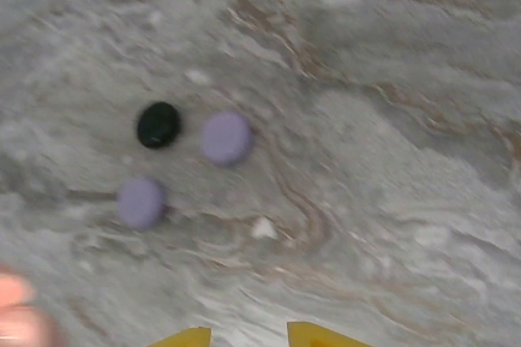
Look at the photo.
- Given a maximum jaw aperture of 1 inch, is the lilac puck at pixel column 227, row 135 narrow enough to be grasped between the jaws?
= No
- Holding the camera still, in which sideways direction must the black round puck at pixel column 159, row 129 be moved to be centred in the image?
= right
